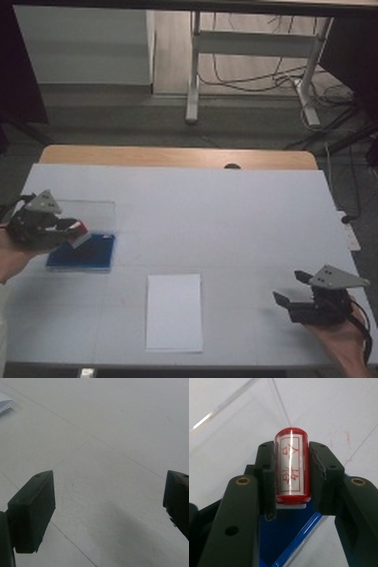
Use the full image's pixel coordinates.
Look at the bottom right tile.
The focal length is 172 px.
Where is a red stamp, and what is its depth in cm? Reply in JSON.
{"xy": [291, 466], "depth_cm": 10.4}
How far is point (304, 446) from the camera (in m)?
0.108
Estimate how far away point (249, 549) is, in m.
0.048
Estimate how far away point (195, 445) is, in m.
0.232
